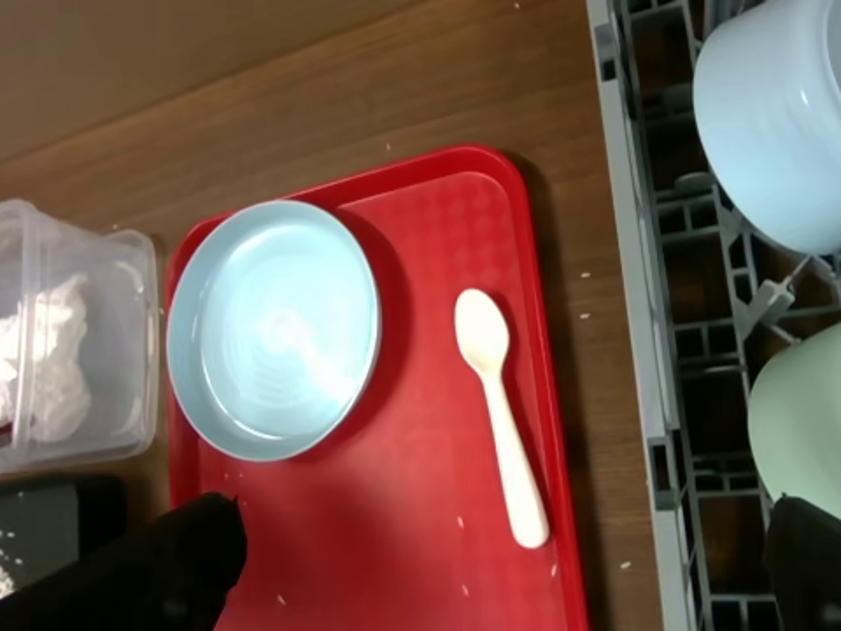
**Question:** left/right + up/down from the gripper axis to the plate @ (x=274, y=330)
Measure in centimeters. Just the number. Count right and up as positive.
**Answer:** (-16.9, -11.4)

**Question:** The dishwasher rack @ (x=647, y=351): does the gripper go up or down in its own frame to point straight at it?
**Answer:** down

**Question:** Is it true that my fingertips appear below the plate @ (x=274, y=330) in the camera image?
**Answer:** yes

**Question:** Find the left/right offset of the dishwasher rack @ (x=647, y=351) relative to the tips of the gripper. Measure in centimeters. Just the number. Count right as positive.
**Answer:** 6.0

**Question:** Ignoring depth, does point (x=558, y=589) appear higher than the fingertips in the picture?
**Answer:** no

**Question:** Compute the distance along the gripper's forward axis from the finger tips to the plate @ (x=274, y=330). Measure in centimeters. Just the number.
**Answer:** 30.3

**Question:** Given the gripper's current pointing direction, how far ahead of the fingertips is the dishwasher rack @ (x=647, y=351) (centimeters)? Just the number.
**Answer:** 13.9

